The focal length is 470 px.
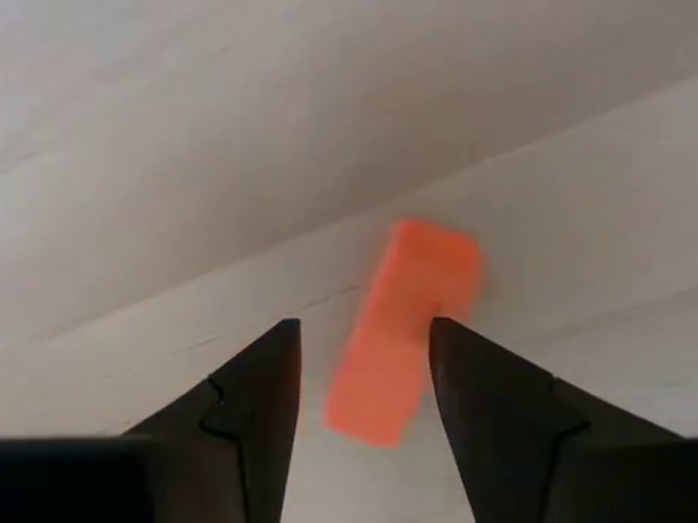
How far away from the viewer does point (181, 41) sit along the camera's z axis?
10.5cm

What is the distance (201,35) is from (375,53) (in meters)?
0.040

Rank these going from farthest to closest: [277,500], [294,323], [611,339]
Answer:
[611,339] > [294,323] > [277,500]

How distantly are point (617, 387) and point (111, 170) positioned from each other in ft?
0.466

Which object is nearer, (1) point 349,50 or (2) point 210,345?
(1) point 349,50

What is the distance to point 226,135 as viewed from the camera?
0.112m

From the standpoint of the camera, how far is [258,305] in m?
0.127

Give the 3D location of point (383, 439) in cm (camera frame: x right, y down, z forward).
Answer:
(0.9, 4.9, 13.0)

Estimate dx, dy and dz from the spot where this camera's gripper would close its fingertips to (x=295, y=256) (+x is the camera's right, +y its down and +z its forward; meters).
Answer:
(-0.019, -0.019, 0.011)

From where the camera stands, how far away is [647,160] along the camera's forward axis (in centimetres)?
10.6

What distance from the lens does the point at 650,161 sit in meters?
0.106

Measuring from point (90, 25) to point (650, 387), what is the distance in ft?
0.538

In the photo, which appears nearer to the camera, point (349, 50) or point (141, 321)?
point (349, 50)

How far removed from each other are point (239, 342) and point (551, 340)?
0.083 meters

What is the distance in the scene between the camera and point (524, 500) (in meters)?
0.068

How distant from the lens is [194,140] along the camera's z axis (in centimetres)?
11.3

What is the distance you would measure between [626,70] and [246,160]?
85 mm

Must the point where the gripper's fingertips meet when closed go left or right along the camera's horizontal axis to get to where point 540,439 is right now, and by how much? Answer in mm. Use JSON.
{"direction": "right", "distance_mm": 20}

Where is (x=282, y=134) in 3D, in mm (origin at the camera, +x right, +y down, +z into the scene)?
(-16, -30, 111)

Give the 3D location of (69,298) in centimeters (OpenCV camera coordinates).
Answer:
(-8.1, 1.1, 13.1)

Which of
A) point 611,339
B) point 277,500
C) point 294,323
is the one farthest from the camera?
point 611,339

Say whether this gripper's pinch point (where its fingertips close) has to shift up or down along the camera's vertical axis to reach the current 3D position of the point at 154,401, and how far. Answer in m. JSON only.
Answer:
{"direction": "down", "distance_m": 0.025}

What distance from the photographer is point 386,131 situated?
4.27 inches

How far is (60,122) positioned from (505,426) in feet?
0.397

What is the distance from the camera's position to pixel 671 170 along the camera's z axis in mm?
106

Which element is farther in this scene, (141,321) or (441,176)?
(141,321)

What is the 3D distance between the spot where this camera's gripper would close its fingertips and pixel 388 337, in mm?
11
